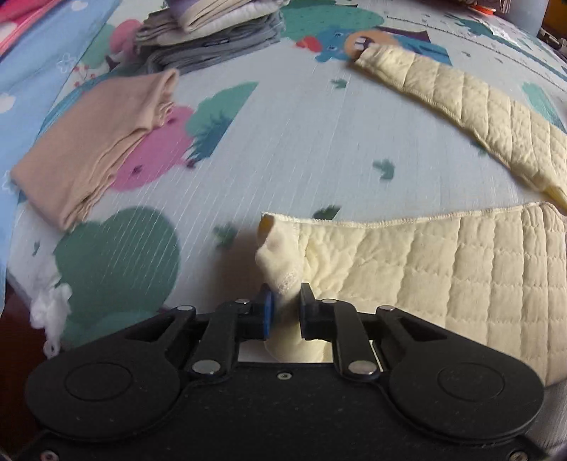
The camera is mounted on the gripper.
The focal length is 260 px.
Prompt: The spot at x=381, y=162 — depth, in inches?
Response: 9.7 in.

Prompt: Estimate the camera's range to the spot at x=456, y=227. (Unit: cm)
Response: 20.5 cm.

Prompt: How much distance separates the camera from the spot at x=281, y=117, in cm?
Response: 29.3 cm.

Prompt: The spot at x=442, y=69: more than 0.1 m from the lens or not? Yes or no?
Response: Yes.

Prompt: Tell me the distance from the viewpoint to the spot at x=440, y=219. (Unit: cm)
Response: 21.1 cm.

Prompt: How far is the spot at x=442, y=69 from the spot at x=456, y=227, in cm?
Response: 26.3 cm.

